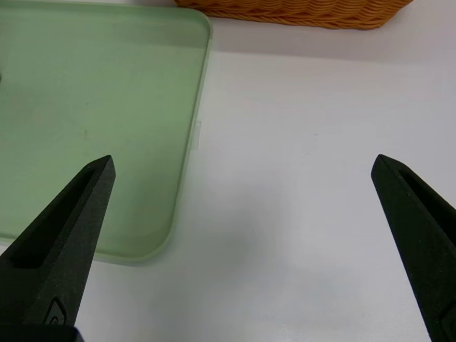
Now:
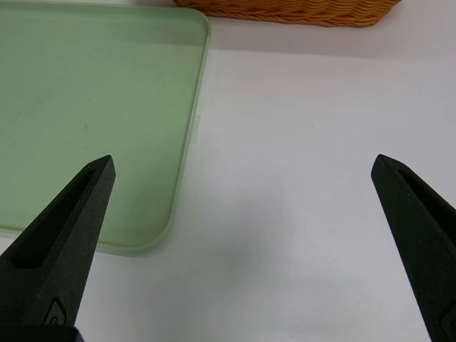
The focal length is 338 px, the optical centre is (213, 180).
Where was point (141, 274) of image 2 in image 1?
[142, 283]
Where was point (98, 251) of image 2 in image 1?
[99, 258]
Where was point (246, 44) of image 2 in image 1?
[249, 46]
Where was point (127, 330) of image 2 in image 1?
[129, 340]
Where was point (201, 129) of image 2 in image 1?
[202, 134]
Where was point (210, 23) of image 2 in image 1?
[212, 23]
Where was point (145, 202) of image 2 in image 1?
[146, 210]
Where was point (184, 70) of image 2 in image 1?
[186, 73]
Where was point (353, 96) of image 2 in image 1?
[358, 101]
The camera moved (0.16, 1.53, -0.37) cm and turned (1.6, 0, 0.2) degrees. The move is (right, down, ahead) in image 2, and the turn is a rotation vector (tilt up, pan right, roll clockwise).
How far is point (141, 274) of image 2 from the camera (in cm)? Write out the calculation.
In image 1: (142, 283)
Lens distortion: small
Corrected for the turn = (142, 283) rotated by (-1.6, 0, -0.2) degrees = (142, 294)
Shift in y = 294 − 274 = 20 px
Pixels from centre = 294 − 180 = 114 px
Depth = (focal length × move down − pixels from centre × move ahead) ÷ shift = (338 × 1.53 − 114 × (-0.37)) ÷ 20 = (517.14 − (-42.18)) ÷ 20 = 559.32 ÷ 20 = 28.0 cm
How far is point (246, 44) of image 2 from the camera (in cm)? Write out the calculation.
In image 1: (249, 46)
Lens distortion: small
Corrected for the turn = (249, 46) rotated by (-1.6, 0, -0.2) degrees = (248, 57)
Shift in y = 57 − 44 = 13 px
Pixels from centre = 57 − 180 = -123 px
Depth = (focal length × move down − pixels from centre × move ahead) ÷ shift = (338 × 1.53 − (-123) × (-0.37)) ÷ 13 = (517.14 − 45.51) ÷ 13 = 471.63 ÷ 13 = 36.3 cm
